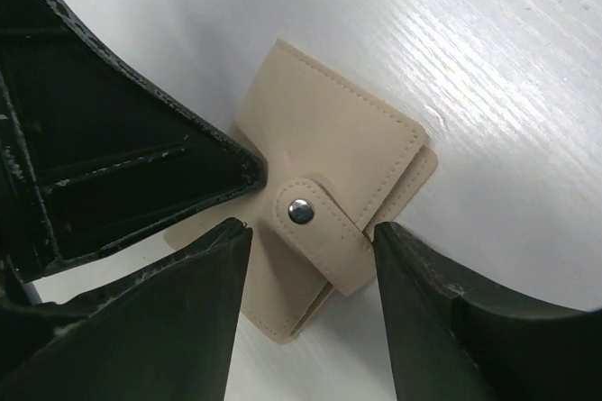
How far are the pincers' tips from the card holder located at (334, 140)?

3.7 centimetres

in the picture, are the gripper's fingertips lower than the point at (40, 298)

no

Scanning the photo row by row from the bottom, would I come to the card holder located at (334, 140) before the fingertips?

no

